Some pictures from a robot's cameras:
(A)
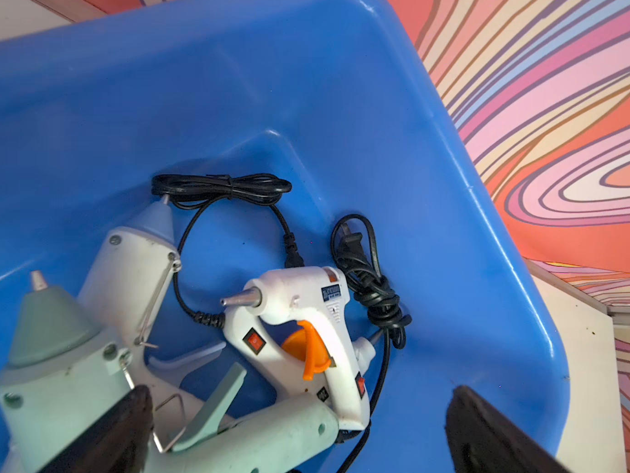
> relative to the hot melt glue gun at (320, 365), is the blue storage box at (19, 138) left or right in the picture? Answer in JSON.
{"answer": "left"}
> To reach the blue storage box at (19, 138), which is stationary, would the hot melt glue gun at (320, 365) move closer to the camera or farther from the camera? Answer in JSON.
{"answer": "closer"}
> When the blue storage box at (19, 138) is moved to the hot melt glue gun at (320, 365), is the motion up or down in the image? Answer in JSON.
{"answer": "down"}
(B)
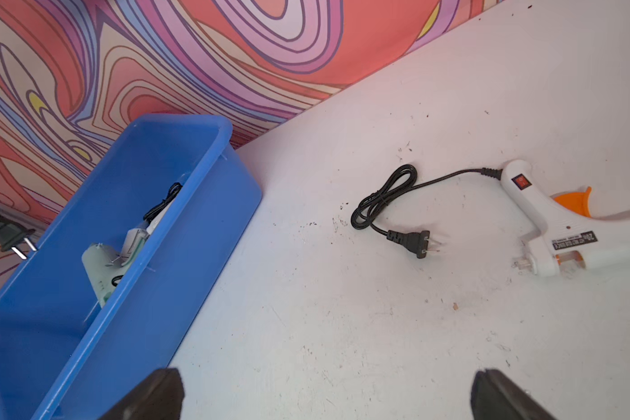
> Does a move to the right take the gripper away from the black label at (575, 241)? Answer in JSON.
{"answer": false}
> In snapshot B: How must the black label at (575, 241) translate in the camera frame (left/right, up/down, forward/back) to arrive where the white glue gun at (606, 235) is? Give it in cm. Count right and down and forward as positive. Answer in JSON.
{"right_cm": 1.9, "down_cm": -0.5, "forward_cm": -0.8}
